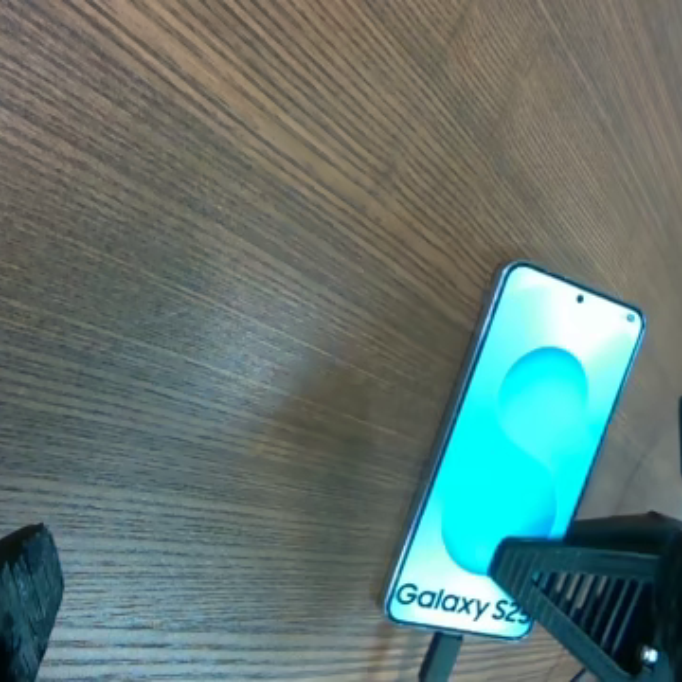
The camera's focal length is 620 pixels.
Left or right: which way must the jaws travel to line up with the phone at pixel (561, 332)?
right
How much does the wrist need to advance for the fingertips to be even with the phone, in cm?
roughly 15.2 cm
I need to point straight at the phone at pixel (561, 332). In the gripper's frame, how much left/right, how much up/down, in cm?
right by 7.9 cm, then down by 3.2 cm
